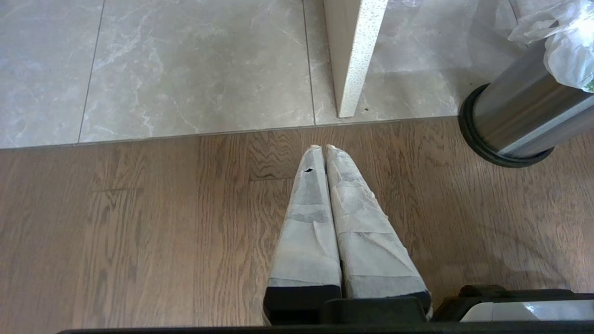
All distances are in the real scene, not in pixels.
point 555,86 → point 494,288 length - 39.0 centimeters.
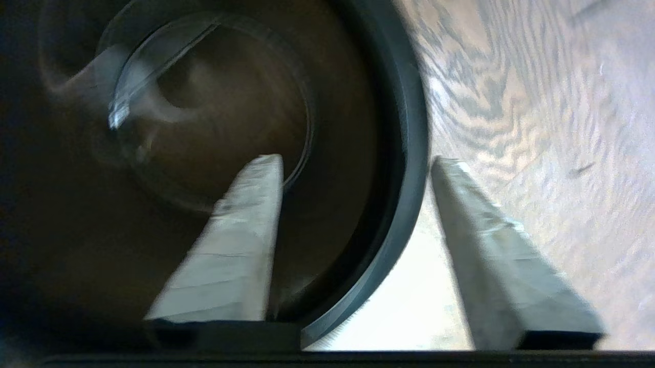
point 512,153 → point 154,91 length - 54.4 centimeters.
